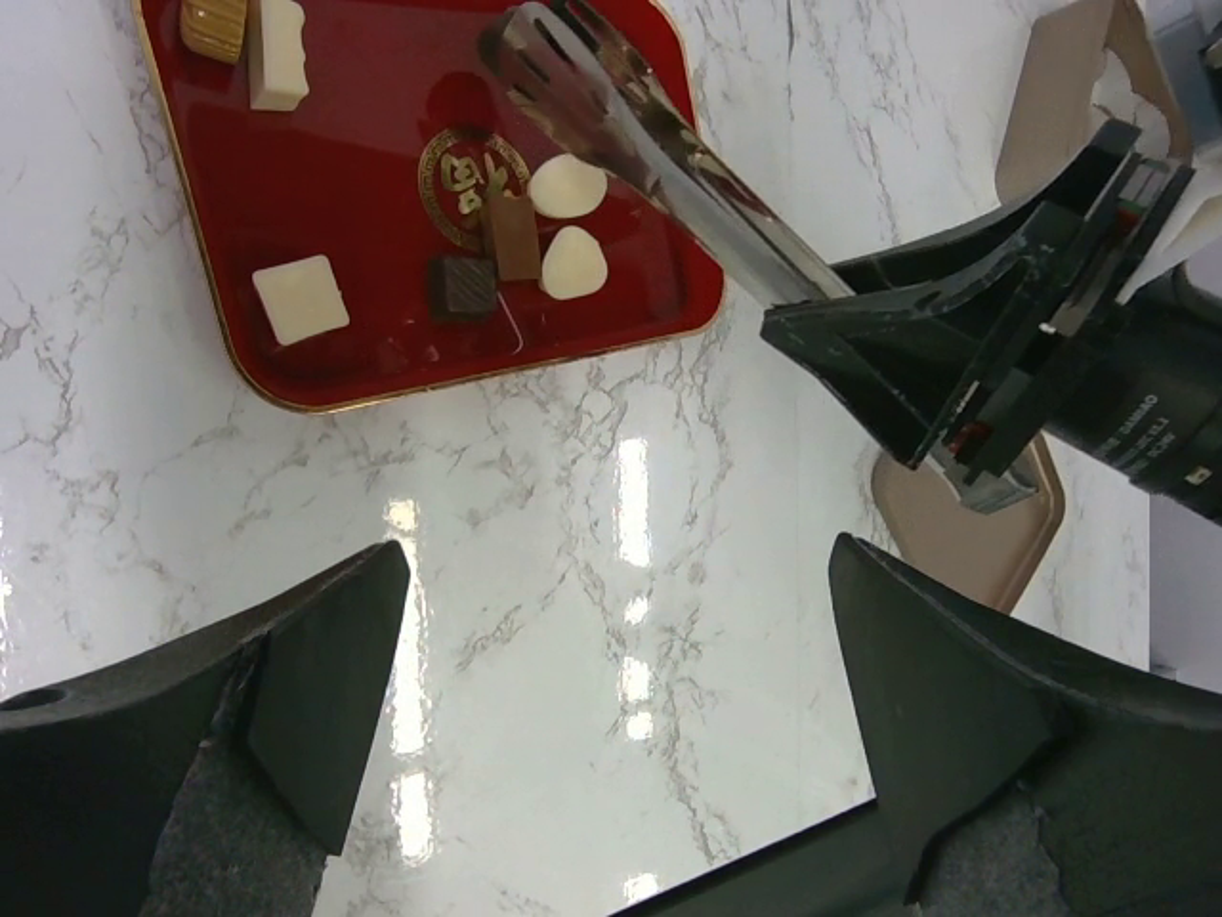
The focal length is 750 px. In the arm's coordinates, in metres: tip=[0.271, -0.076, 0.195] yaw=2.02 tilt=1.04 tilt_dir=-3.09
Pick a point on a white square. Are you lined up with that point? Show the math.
White square: at (298, 291)
Spot straight below the gripper: (365, 524)
Error right in the picture ~ -0.032 m
Error up in the picture ~ 0.086 m
Picture right, in the arm's axes = (cos(yaw), sin(yaw)) = (cos(2.02), sin(2.02)) = (-0.434, 0.901)
Picture up, in the arm's axes = (-sin(yaw), cos(yaw)) = (-0.901, -0.434)
Move = error right * picture right + error up * picture up = -0.032 * (-0.434, 0.901) + 0.086 * (-0.901, -0.434) = (-0.064, -0.066) m
Target = tip + move = (0.271, -0.076) + (-0.064, -0.066) = (0.207, -0.142) m
Length of the move = sqrt((-0.064)**2 + (-0.066)**2) = 0.092 m
Lined up (within 0.02 m)? 0.092 >= 0.02, so no
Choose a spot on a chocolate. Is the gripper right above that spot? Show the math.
Chocolate: at (461, 281)
Spot straight below the gripper: (365, 524)
Error right in the picture ~ 0.033 m
Error up in the picture ~ 0.100 m
Picture right, in the arm's axes = (cos(yaw), sin(yaw)) = (cos(2.02), sin(2.02)) = (-0.434, 0.901)
Picture up, in the arm's axes = (-sin(yaw), cos(yaw)) = (-0.901, -0.434)
Move = error right * picture right + error up * picture up = 0.033 * (-0.434, 0.901) + 0.100 * (-0.901, -0.434) = (-0.104, -0.014) m
Target = tip + move = (0.271, -0.076) + (-0.104, -0.014) = (0.167, -0.090) m
Length of the move = sqrt((-0.104)**2 + (-0.014)**2) = 0.105 m
Lined up (within 0.02 m)? 0.105 >= 0.02, so no
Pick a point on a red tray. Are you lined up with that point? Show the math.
Red tray: at (354, 180)
Spot straight below the gripper: (365, 524)
Error right in the picture ~ -0.008 m
Error up in the picture ~ 0.138 m
Picture right, in the arm's axes = (cos(yaw), sin(yaw)) = (cos(2.02), sin(2.02)) = (-0.434, 0.901)
Picture up, in the arm's axes = (-sin(yaw), cos(yaw)) = (-0.901, -0.434)
Move = error right * picture right + error up * picture up = -0.008 * (-0.434, 0.901) + 0.138 * (-0.901, -0.434) = (-0.121, -0.067) m
Target = tip + move = (0.271, -0.076) + (-0.121, -0.067) = (0.150, -0.143) m
Length of the move = sqrt((-0.121)**2 + (-0.067)**2) = 0.138 m
Lined up (within 0.02 m)? 0.138 >= 0.02, so no
